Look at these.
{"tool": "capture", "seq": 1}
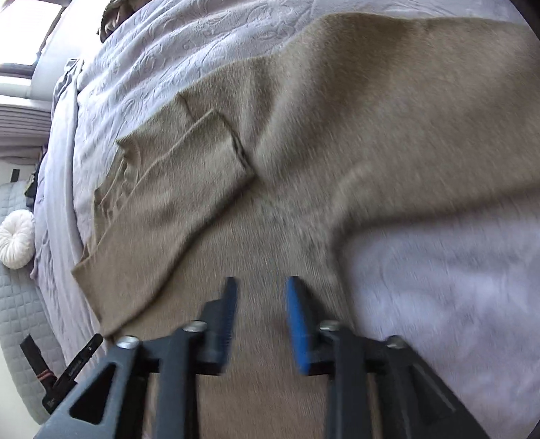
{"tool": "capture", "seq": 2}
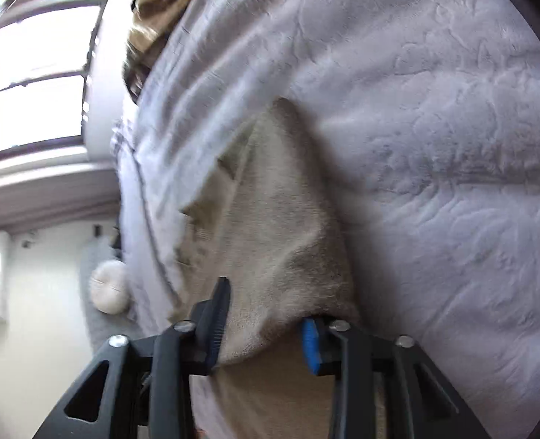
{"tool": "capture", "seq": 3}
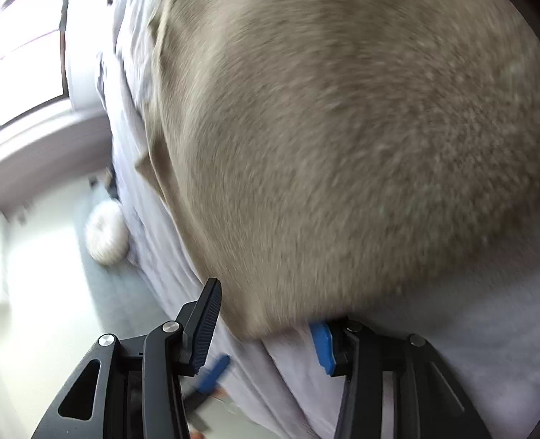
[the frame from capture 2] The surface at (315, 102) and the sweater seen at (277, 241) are eight centimetres apart.
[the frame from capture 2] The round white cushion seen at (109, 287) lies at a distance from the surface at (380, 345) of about one hundred fifty-five centimetres.
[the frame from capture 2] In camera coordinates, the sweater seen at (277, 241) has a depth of thirteen centimetres.
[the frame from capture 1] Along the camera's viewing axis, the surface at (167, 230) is seventeen centimetres out.
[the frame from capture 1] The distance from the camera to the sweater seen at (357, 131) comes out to eleven centimetres.
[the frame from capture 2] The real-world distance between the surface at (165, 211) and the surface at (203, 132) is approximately twenty centimetres.
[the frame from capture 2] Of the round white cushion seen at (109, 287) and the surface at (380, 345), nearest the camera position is the surface at (380, 345).
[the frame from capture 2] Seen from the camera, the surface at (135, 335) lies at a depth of one hundred twelve centimetres.
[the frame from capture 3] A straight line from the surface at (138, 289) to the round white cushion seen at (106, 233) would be thirty-six centimetres long.
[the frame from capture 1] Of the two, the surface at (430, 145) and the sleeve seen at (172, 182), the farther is the sleeve seen at (172, 182).
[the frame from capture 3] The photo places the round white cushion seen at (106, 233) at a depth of one hundred one centimetres.
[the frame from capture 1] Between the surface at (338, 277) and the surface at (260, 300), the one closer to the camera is the surface at (338, 277).
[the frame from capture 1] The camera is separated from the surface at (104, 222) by twenty-five centimetres.
